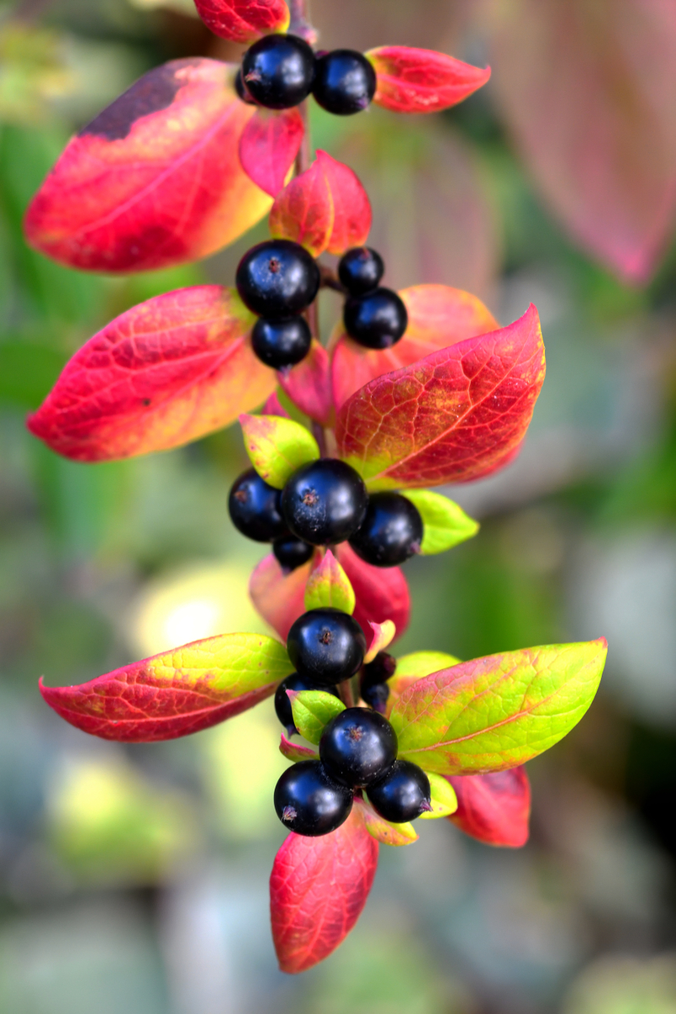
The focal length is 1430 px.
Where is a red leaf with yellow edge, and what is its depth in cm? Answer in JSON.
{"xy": [176, 689], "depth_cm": 14.2}
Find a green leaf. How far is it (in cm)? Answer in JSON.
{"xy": [498, 706], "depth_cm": 13.8}
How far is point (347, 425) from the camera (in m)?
0.148
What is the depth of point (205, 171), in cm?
17.0
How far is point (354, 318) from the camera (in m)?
0.160
